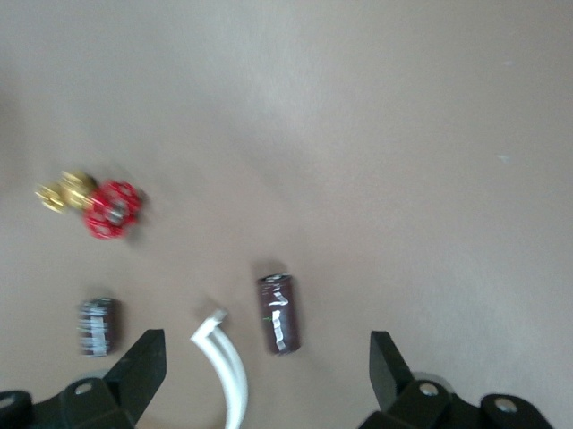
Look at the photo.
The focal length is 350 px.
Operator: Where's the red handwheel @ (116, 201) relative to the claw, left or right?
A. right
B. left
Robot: B. left
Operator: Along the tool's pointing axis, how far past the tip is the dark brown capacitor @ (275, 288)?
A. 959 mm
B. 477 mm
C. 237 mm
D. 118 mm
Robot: D. 118 mm
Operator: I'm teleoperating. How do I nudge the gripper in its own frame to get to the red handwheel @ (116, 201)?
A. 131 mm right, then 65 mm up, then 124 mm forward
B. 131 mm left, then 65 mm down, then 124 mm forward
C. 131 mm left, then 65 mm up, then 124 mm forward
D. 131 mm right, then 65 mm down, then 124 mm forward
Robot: C. 131 mm left, then 65 mm up, then 124 mm forward
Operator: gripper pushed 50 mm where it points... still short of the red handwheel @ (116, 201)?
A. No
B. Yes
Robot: B. Yes
